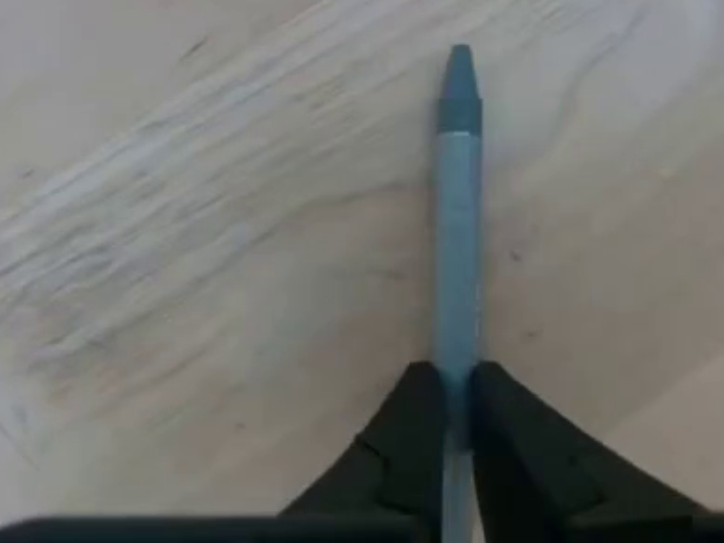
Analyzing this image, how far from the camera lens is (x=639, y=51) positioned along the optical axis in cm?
7.7

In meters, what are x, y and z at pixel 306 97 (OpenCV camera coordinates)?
(-0.007, -0.022, 0.079)

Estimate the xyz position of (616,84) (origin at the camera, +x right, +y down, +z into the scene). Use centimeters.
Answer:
(3.3, -2.5, 7.8)

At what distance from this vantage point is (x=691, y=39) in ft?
0.25

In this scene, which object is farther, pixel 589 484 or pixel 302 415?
pixel 302 415

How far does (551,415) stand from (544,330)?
1.2cm

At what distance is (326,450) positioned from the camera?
8.5 cm

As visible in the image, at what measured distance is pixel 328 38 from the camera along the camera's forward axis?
7.8 cm

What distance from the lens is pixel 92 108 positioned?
8.0cm

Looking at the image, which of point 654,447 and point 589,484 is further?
point 654,447

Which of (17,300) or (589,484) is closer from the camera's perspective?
(589,484)

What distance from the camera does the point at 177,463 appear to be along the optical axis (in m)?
0.09

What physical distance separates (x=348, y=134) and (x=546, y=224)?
2.9cm

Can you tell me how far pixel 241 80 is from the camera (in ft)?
0.26

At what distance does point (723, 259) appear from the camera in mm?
80

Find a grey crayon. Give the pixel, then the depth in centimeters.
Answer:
(458, 211), 8.0 centimeters

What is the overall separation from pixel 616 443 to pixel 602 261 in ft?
0.09

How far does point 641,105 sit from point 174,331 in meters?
0.07
